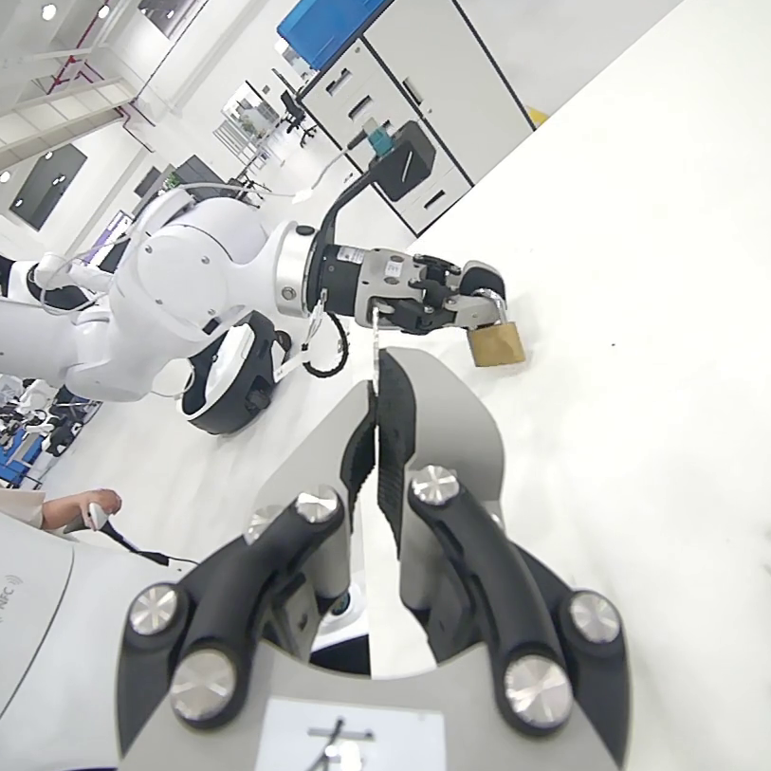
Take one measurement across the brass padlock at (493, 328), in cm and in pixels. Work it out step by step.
Physical size ≈ 3.7 cm
Edges: (467, 335), (513, 324)
Size in pixels = √((513 − 467)² + (335 − 324)²) = 47 px
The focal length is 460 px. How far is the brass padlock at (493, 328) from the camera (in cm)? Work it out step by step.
Depth = focal length × physical size / size in pixels = 460 × 3.7 / 47 = 36.2 cm
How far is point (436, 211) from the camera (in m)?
1.908
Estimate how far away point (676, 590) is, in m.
0.205
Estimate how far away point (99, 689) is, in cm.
35.7
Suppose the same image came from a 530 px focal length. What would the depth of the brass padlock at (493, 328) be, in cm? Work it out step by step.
Depth = focal length × physical size / size in pixels = 530 × 3.7 / 47 = 41.7 cm
